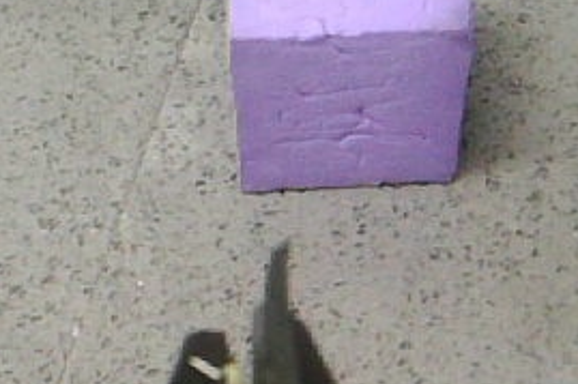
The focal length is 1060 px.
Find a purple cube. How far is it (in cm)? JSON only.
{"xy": [353, 26], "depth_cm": 24.8}
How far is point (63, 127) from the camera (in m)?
0.31
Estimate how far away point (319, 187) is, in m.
0.29
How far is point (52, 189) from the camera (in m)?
0.30
